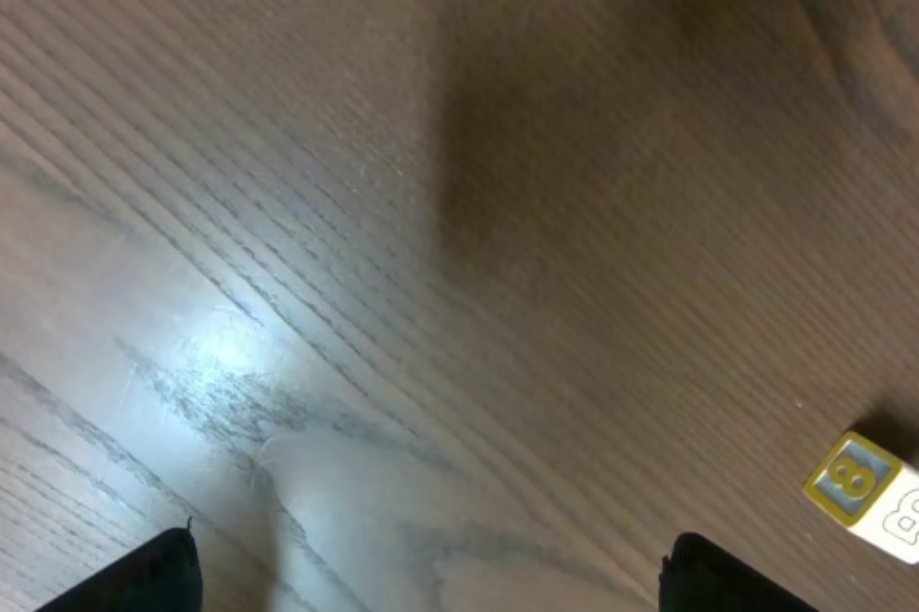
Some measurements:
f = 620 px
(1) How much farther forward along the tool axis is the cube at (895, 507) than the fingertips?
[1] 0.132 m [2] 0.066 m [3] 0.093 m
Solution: [3]
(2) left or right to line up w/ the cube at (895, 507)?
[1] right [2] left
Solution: [1]
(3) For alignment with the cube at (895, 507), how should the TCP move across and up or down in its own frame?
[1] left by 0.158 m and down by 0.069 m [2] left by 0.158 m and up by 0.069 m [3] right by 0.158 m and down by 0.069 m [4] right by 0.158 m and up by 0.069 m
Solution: [3]
